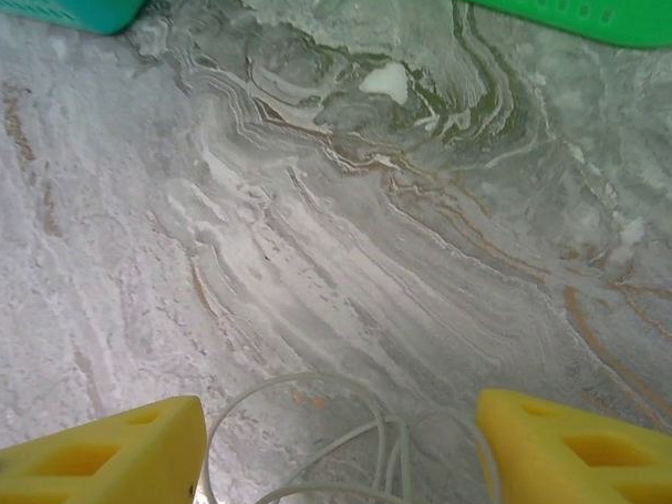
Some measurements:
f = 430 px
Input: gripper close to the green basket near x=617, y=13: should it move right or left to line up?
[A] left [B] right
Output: [B] right
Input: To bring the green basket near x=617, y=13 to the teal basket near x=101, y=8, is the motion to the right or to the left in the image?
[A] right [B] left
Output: [B] left
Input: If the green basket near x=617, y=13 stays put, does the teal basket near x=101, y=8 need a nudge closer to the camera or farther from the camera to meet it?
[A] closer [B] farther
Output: [A] closer
